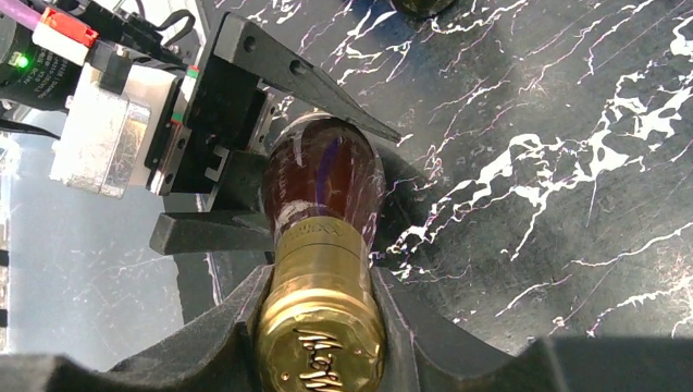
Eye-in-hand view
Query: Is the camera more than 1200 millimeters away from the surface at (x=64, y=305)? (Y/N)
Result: N
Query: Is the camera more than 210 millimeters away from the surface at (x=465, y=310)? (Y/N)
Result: Y
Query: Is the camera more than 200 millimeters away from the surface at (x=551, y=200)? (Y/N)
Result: Y
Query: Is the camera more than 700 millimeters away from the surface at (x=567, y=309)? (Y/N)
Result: N
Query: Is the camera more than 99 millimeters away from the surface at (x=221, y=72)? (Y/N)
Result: Y
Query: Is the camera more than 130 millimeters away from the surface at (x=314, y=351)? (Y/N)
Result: N
